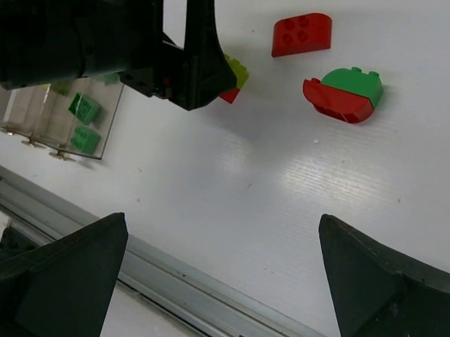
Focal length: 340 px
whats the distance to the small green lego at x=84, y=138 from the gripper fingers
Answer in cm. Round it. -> 40 centimeters.
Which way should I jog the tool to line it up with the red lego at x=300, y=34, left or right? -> Right.
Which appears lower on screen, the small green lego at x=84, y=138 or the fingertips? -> The fingertips.
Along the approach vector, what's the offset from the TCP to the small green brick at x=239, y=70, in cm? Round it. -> 25 centimeters.
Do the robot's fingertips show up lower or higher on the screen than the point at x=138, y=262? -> Higher.
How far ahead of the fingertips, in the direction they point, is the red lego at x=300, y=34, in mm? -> 248 millimeters.
